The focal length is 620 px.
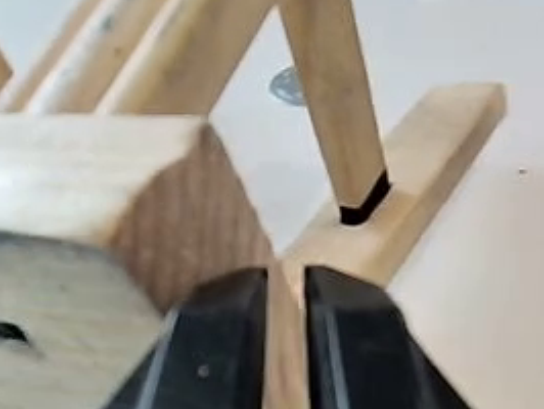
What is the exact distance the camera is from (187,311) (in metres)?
0.080

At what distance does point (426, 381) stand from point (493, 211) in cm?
22.8

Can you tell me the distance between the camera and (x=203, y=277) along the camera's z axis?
9.5 cm

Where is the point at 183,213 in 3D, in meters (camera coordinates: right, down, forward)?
(-0.013, 0.001, 0.091)

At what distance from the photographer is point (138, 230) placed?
8.4 centimetres

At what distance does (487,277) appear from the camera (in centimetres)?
24.9

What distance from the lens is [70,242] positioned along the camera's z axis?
3.22 inches

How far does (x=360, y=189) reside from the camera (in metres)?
0.259

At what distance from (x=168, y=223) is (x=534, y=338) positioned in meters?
0.180

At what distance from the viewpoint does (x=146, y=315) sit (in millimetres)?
90

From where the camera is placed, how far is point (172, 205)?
0.089 m

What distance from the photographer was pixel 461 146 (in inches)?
11.97

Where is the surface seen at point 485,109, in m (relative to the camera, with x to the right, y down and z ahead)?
(0.110, -0.048, 0.326)

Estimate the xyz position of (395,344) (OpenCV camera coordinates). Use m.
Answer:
(0.015, 0.017, 0.072)

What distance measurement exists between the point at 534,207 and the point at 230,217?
8.53 inches
